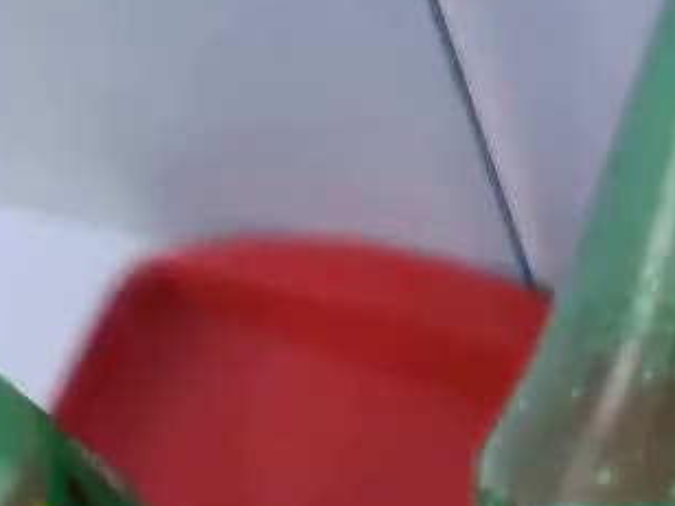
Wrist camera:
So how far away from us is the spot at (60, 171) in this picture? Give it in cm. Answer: 51.2 cm
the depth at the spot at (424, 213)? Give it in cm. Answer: 43.1 cm
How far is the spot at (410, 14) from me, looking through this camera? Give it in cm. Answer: 32.9 cm
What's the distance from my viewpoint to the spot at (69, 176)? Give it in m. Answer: 0.512 m
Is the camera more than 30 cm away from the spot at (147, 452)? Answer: yes
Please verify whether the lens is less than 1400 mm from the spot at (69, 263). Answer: yes
